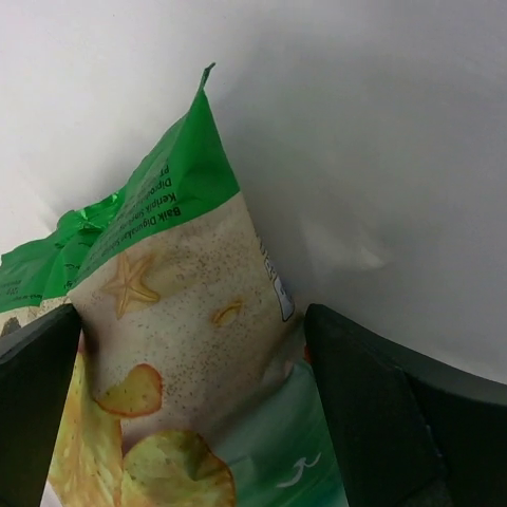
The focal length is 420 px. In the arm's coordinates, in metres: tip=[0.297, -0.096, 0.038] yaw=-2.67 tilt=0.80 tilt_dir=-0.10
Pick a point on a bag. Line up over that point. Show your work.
Bag: pixel (193, 407)
Going straight down, the gripper lands at: (191, 311)
Gap right in the picture ≈ 0.027 m
Gap up in the picture ≈ -0.007 m
Picture right, in the arm's axes = (cos(yaw), sin(yaw)) = (cos(-2.67), sin(-2.67)) = (-0.891, -0.454)
Picture up, in the arm's axes = (-sin(yaw), cos(yaw)) = (0.454, -0.891)
Move = gap right · picture right + gap up · picture up = 0.027 · (-0.891, -0.454) + (-0.007) · (0.454, -0.891) = (-0.027, -0.006) m
Goal = tip + move = (0.297, -0.096) + (-0.027, -0.006) = (0.270, -0.102) m
Length of the move = √((-0.027)² + (-0.006)²) = 0.028 m
Lined up to begin with (within 0.02 m)? 0.028 ≥ 0.02, so no
